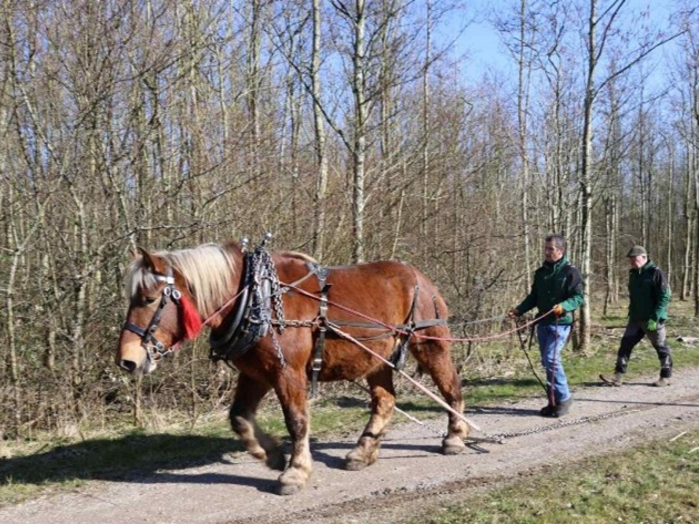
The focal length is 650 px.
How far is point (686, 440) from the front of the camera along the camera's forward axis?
6.24 metres

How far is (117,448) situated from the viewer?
244 inches

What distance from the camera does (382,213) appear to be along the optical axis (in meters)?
11.4

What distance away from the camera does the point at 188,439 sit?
6.52m

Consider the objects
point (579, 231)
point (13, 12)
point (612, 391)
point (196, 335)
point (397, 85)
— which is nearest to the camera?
point (196, 335)

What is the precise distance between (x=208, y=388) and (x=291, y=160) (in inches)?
165

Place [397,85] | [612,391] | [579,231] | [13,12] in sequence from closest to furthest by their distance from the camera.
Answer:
1. [13,12]
2. [612,391]
3. [397,85]
4. [579,231]

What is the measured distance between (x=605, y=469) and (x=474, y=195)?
10694 millimetres

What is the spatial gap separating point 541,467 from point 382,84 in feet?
21.3

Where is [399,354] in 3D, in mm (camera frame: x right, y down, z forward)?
(458, 853, 6014)

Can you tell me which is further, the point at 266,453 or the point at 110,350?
the point at 110,350

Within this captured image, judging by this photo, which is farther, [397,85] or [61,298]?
[397,85]

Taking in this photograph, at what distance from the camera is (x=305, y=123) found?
16.8 meters

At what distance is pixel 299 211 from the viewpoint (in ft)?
32.5

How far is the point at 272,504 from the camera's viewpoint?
4.74 meters

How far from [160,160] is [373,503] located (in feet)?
18.1

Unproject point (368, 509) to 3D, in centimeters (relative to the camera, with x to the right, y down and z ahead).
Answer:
(13, 176, 464)

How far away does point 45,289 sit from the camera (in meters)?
7.17

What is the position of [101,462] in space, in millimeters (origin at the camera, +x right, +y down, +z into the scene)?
(-2225, 1803, 5805)

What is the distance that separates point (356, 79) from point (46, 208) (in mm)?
4855

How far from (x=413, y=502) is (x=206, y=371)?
4182 millimetres

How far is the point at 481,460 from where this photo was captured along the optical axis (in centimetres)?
575
